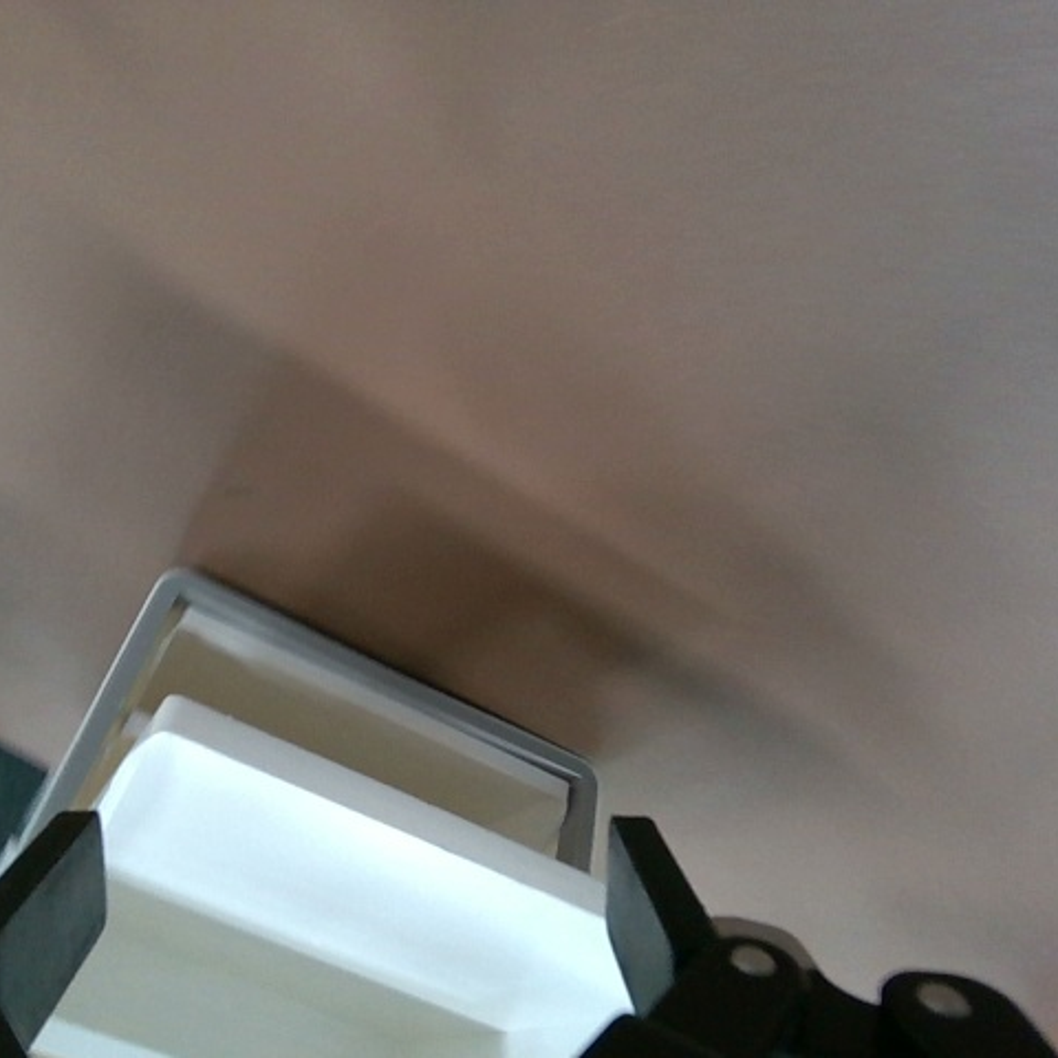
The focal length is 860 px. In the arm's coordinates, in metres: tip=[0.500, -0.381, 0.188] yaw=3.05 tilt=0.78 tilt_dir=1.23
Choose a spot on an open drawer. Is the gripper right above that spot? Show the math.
Open drawer: at (355, 884)
Spot straight below the gripper: (507, 308)
Gap right in the picture: about -0.018 m
Gap up in the picture: about -0.122 m
Picture right, in the arm's axes = (cos(yaw), sin(yaw)) = (cos(3.05), sin(3.05)) = (-0.996, 0.091)
Picture up, in the arm's axes = (-sin(yaw), cos(yaw)) = (-0.091, -0.996)
Move = gap right * picture right + gap up * picture up = -0.018 * (-0.996, 0.091) + (-0.122) * (-0.091, -0.996) = (0.029, 0.120) m
Goal = tip + move = (0.500, -0.381) + (0.029, 0.120) = (0.529, -0.261) m
Length of the move = sqrt(0.029^2 + 0.120^2) = 0.123 m
Lined up (within 0.02 m)? 0.123 >= 0.02, so no
